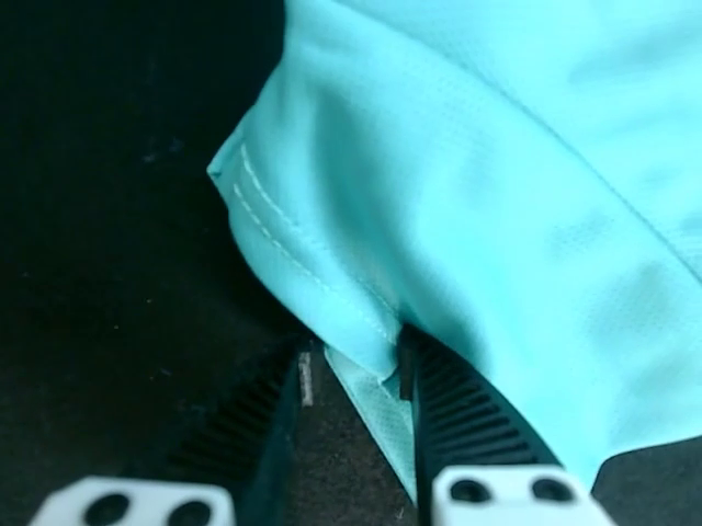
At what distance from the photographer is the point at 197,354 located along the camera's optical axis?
140mm

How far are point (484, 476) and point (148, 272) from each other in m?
0.097

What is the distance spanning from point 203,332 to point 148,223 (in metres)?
0.033

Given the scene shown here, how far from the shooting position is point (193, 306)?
135 mm

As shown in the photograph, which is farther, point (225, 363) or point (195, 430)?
point (225, 363)

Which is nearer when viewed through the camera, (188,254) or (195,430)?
(195,430)

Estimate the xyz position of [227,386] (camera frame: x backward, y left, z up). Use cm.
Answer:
(-10.2, 2.8, -2.5)

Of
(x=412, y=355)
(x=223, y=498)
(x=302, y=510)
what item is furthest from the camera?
(x=302, y=510)

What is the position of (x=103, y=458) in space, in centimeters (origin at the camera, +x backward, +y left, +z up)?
(-15.7, 8.1, -6.2)

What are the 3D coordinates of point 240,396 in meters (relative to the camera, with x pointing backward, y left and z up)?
(-0.100, 0.024, -0.027)

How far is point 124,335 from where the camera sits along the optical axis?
0.138 metres

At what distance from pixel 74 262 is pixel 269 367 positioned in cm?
6.3

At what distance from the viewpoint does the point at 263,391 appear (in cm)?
10.1

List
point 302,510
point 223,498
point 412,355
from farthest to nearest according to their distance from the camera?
point 302,510 > point 412,355 > point 223,498

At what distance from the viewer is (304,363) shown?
117 millimetres

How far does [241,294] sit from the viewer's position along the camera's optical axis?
133 millimetres

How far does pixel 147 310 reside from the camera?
135 mm

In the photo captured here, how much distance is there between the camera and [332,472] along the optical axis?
6.10 inches

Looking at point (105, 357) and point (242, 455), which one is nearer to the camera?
point (242, 455)

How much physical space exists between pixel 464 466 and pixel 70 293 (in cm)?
11.0

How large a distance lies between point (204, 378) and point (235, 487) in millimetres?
68

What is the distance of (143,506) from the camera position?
7.1 centimetres
